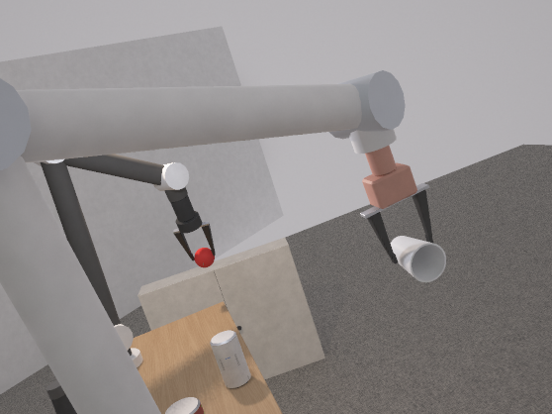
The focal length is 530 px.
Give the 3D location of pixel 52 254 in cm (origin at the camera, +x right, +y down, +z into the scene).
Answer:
(-21.3, 4.5, 50.9)

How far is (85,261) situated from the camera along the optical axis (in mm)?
1494

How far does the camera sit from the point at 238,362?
4.162 ft

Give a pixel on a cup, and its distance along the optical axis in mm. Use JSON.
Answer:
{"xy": [422, 259], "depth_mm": 966}

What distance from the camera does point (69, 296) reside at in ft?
1.70

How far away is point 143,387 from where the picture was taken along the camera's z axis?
0.58 metres

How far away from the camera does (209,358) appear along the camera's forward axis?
147.8cm

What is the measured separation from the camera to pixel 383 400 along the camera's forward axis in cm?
262.3

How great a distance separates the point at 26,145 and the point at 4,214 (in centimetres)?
6.6

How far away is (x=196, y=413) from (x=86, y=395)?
2.282 feet

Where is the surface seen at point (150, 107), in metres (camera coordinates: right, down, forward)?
(-0.138, -0.110, 0.583)

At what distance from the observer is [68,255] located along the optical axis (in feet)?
1.73

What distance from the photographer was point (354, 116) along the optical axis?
81.5 centimetres
